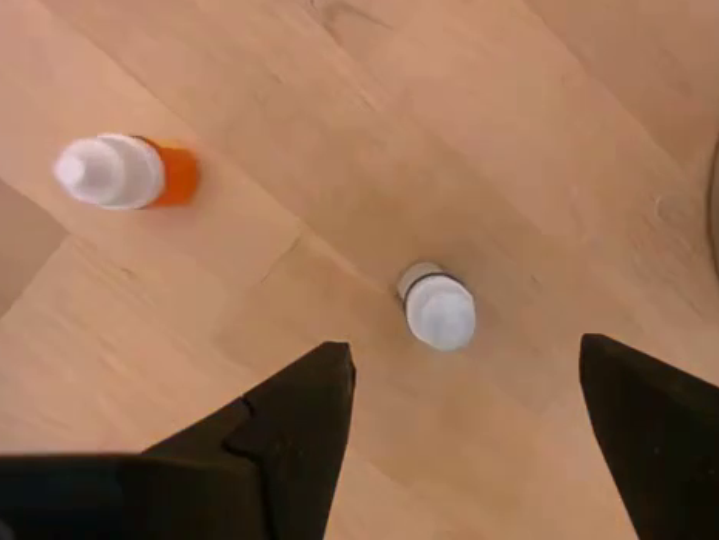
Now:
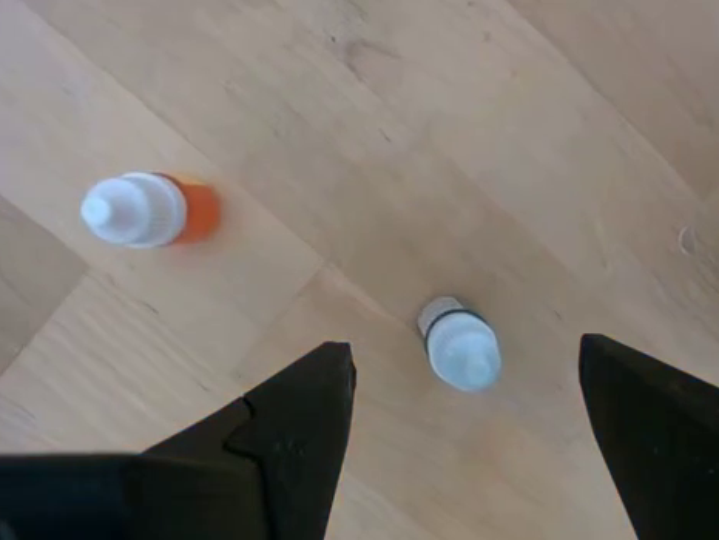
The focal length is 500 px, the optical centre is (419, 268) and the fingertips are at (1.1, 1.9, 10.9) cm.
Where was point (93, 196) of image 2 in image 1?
[67, 156]
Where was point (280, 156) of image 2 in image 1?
[259, 121]
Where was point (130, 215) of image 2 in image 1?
[106, 176]
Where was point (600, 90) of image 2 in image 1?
[581, 57]
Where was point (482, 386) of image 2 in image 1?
[458, 346]
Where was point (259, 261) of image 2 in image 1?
[239, 226]
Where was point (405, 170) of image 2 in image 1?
[384, 136]
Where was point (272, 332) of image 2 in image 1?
[252, 297]
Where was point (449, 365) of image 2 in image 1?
[426, 327]
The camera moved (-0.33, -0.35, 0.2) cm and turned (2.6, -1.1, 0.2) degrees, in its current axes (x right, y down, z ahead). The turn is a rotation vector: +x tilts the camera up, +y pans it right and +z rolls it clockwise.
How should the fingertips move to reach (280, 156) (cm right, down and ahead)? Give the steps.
In image 1: (259, 121)
Lens distortion: small
Corrected for the turn = (259, 121) rotated by (-2.6, 1.1, -0.2) degrees = (271, 147)
Shift in x = 271 − 280 = -9 px, too small to triangulate
Depth by eye ≈ 14.7 cm
Right of the camera = (x − centre x) × depth ÷ focal length = (280 − 419) × 14.7 ÷ 500 = -4.1 cm
Down from the camera = (y − centre y) × depth ÷ focal length = (156 − 268) × 14.7 ÷ 500 = -3.3 cm
Offset = (right, down, depth) − fingertips = (-4.1, -3.3, 14.7) − (1.1, 1.9, 10.9) = (-5.2, -5.2, 3.8) cm
Would the fingertips close on that exact spot? no
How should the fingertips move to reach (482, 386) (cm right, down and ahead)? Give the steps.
In image 1: (458, 346)
Lens distortion: small
Corrected for the turn = (458, 346) rotated by (-2.6, 1.1, -0.2) degrees = (468, 369)
Shift in y = 369 − 386 = -17 px
Pixels from centre = 369 − 268 = 101 px
Depth = (focal length × move down − pixels from centre × move ahead) ÷ shift = (500 × (-0.35) − 101 × 0.2) ÷ (-17) = (-175 − 20.2) ÷ (-17) = -195.2 ÷ (-17) = 11.5 cm
Right of the camera = (x − centre x) × depth ÷ focal length = (482 − 419) × 11.5 ÷ 500 = 1.4 cm
Down from the camera = (y − centre y) × depth ÷ focal length = (386 − 268) × 11.5 ÷ 500 = 2.7 cm
Offset = (right, down, depth) − fingertips = (1.4, 2.7, 11.5) − (1.1, 1.9, 10.9) = (0.3, 0.8, 0.6) cm
Would the fingertips close on that exact spot? maybe
